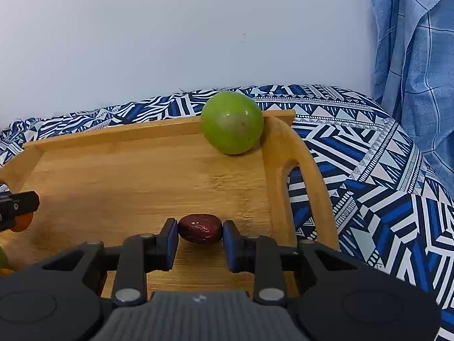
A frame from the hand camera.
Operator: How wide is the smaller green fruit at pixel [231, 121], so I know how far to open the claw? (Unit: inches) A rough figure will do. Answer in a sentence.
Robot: To fit around the smaller green fruit at pixel [231, 121], the fingers should spread 2 inches.
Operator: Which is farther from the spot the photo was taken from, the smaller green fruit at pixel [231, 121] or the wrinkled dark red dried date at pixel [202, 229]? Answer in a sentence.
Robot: Between the smaller green fruit at pixel [231, 121] and the wrinkled dark red dried date at pixel [202, 229], the one lying at greater depth is the smaller green fruit.
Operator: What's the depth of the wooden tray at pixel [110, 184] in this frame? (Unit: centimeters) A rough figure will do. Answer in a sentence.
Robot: The distance from the camera to the wooden tray at pixel [110, 184] is 23 centimeters.
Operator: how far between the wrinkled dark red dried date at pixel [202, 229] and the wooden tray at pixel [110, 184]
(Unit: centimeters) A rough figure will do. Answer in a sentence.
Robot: Going straight from the wrinkled dark red dried date at pixel [202, 229] to the wooden tray at pixel [110, 184] covers 13 centimeters.
